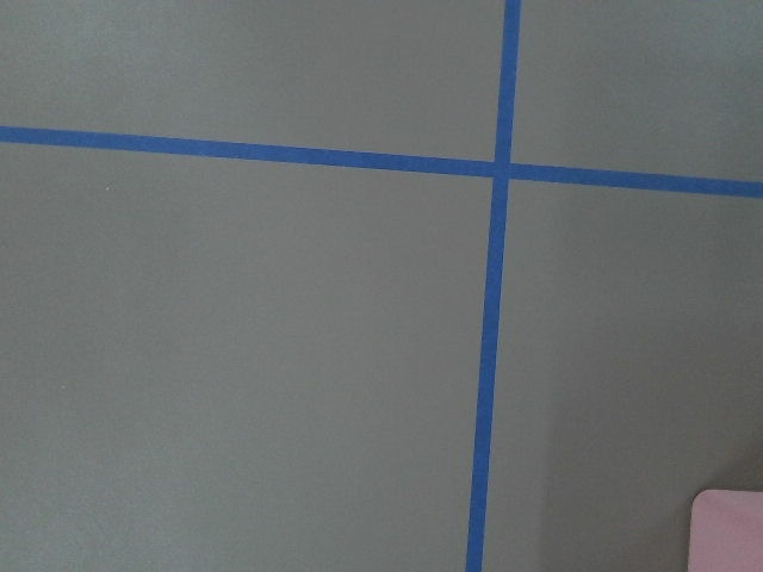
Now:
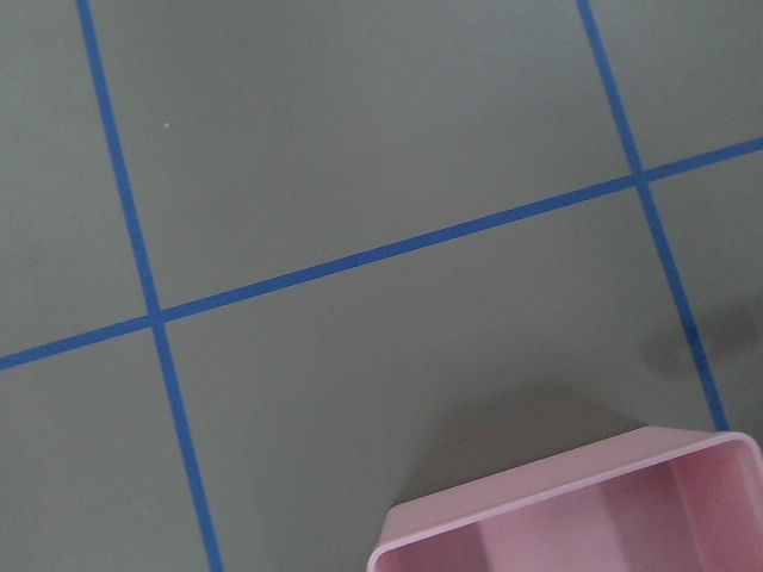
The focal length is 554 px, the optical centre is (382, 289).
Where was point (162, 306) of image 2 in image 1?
[512, 160]
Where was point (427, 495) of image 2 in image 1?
[744, 491]
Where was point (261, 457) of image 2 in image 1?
[570, 377]
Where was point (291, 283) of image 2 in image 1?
[674, 187]
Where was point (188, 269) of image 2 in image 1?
[559, 126]
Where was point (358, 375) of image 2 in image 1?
[714, 325]
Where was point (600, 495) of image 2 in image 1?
out of view
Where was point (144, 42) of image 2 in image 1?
out of view
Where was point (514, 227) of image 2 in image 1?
out of view
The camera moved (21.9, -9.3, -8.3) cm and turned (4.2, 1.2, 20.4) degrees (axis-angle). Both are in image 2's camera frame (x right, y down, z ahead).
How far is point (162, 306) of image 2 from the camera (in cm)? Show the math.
Same point in image 1: (512, 160)
Lens distortion: small
With the camera's turn undone = (512, 160) rotated by (-4.2, -1.2, -20.4) degrees = (453, 168)
Disparity in x = 453 − 162 = 291 px
Pixels from centre = 453 − 382 = 71 px
Depth = (focal length × move right − pixels from centre × move ahead) ÷ disparity = (554 × 21.9 − 71 × (-8.3)) ÷ 291 = (12132.6 − (-589.3)) ÷ 291 = 12721.9 ÷ 291 = 43.7 cm
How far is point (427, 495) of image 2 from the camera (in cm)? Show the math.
Same point in image 1: (744, 491)
Lens distortion: small
With the camera's turn undone = (744, 491) rotated by (-4.2, -1.2, -20.4) degrees = (790, 394)
Disparity in x = 790 − 427 = 363 px
Pixels from centre = 790 − 382 = 408 px
Depth = (focal length × move right − pixels from centre × move ahead) ÷ disparity = (554 × 21.9 − 408 × (-8.3)) ÷ 363 = (12132.6 − (-3386.4)) ÷ 363 = 15519 ÷ 363 = 42.8 cm
